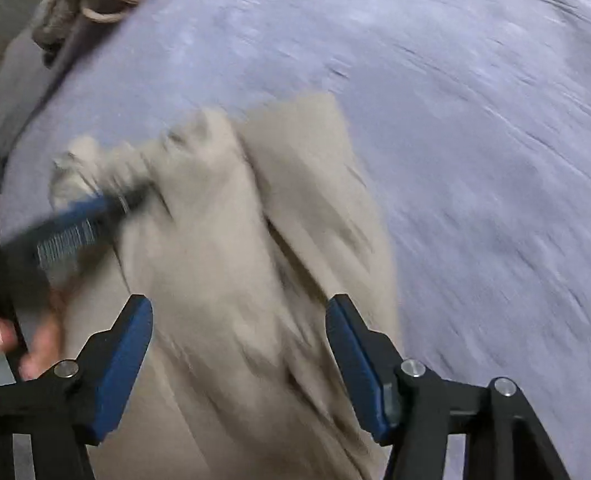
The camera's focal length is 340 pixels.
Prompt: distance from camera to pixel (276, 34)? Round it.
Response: Relative to the camera, pixel (276, 34) sits at a depth of 31 cm.

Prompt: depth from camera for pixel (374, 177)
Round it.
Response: The camera sees pixel (374, 177) at a depth of 24 cm.

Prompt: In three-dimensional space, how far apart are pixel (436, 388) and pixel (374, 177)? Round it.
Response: The distance of pixel (436, 388) from pixel (374, 177) is about 19 cm.

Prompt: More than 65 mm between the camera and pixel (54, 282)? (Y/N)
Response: Y

